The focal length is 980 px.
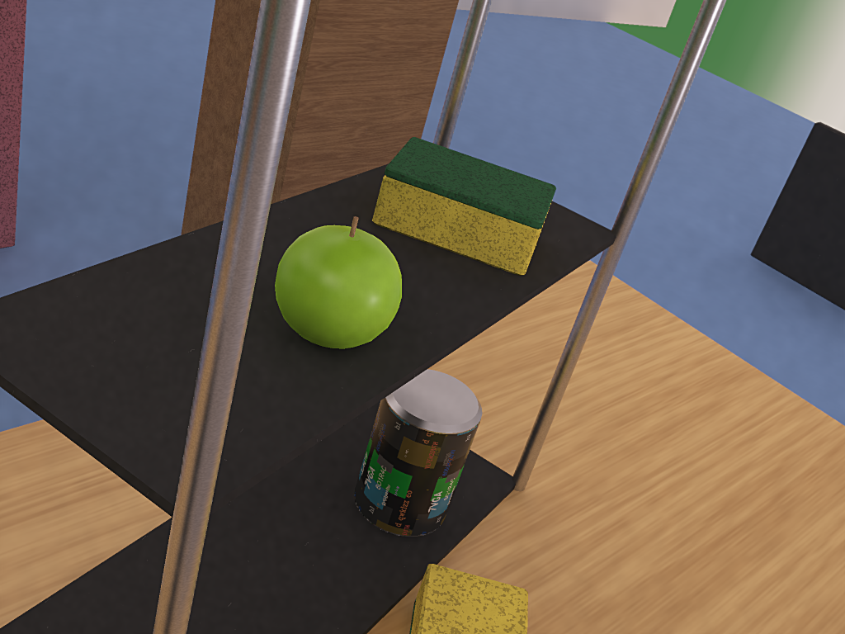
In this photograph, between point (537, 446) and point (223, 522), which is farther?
point (537, 446)

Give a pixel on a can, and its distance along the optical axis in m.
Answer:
(417, 454), 0.701 m

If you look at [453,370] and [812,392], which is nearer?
[453,370]

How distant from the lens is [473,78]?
3858 millimetres

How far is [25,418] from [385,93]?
2.792ft

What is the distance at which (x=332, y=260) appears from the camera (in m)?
0.464

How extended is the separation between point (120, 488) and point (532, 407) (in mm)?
401

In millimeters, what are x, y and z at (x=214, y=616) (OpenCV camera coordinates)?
(-135, 195, 641)

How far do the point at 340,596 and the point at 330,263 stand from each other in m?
0.309

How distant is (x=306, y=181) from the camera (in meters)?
1.802

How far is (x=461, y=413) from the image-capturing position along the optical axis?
709 mm

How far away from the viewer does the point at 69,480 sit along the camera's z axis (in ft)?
2.348

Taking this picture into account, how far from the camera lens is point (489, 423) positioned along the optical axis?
90.8 cm

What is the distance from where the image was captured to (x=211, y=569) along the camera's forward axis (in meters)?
0.673

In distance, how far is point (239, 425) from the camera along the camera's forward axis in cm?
43.0

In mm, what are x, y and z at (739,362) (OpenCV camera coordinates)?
(366, 53, 1134)

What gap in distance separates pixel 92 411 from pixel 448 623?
0.318 metres

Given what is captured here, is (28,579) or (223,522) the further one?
(223,522)
